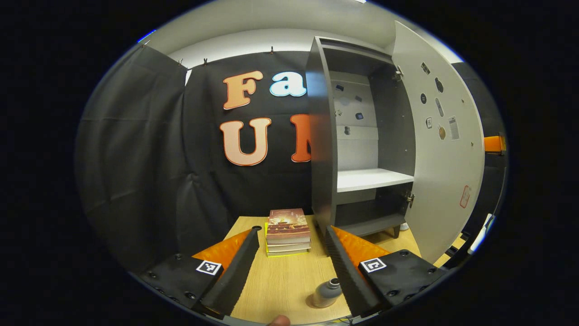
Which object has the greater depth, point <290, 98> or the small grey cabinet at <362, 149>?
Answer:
Point <290, 98> is further away.
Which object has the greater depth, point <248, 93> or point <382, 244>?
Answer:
Point <248, 93> is further away.
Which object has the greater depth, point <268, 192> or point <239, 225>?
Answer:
Point <268, 192> is further away.
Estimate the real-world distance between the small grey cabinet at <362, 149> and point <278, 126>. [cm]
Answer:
Just about 51.8 cm.
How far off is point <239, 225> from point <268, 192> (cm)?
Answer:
Approximately 30.5 cm.
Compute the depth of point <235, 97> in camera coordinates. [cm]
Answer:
84.9 cm or so.
